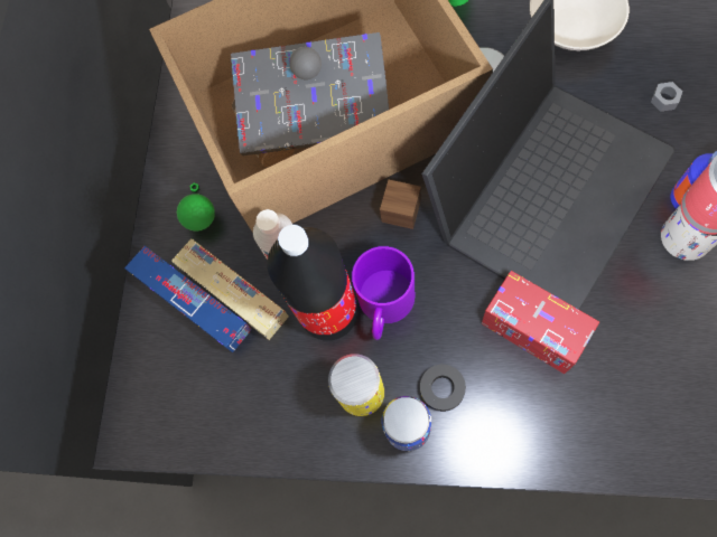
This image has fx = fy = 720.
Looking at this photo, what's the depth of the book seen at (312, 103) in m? 1.081 m
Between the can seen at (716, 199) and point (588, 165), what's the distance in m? 0.259 m
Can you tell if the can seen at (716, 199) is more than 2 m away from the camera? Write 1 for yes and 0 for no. 0
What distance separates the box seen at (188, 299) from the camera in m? 1.055 m
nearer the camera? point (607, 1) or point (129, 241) point (607, 1)
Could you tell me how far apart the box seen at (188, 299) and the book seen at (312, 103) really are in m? 0.344 m
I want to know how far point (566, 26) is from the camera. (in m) 1.187 m
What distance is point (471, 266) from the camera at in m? 1.073 m
